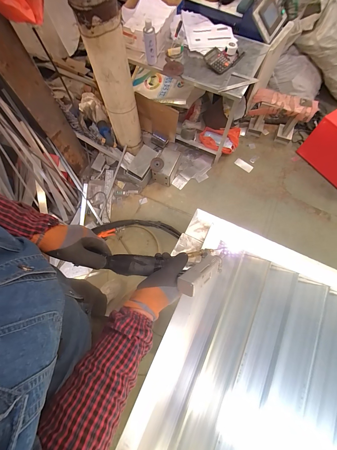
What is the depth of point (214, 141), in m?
1.519
